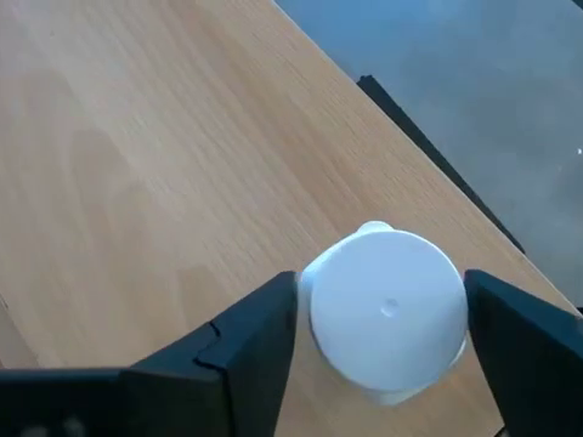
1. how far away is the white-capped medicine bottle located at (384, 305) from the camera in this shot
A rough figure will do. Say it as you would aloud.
four inches
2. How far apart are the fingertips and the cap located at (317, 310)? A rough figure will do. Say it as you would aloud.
one inch
